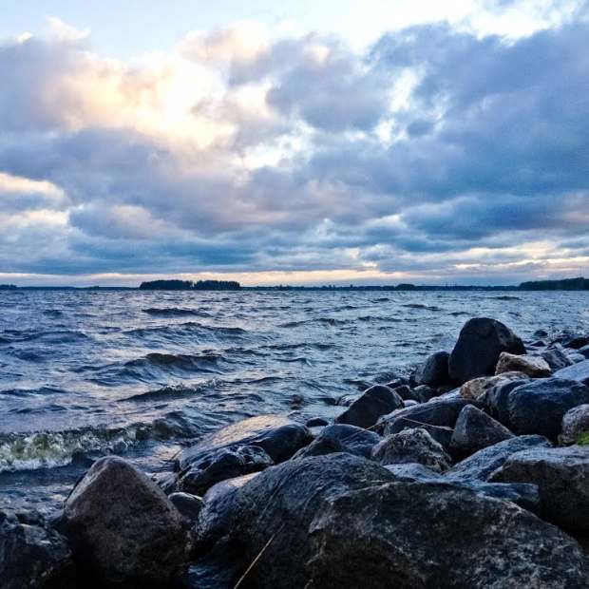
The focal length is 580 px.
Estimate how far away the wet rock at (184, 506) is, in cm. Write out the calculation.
Opposite edges: (168, 495), (201, 510)
True size ≈ 29.1 cm
Size in pixels = √((201 − 168)² + (510 − 495)²) = 36 px
Distance = focal length × true size ÷ size in pixels = 580 × 29.1 ÷ 36 = 468.8 cm
